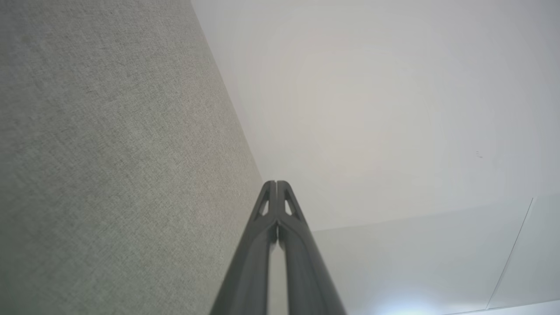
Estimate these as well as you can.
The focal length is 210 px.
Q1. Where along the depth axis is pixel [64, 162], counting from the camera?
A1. 12.4 cm or so.

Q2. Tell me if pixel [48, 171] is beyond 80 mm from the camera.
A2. Yes.

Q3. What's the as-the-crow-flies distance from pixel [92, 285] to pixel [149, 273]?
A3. About 4.1 cm apart.

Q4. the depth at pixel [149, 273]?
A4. 16.4 cm or so.

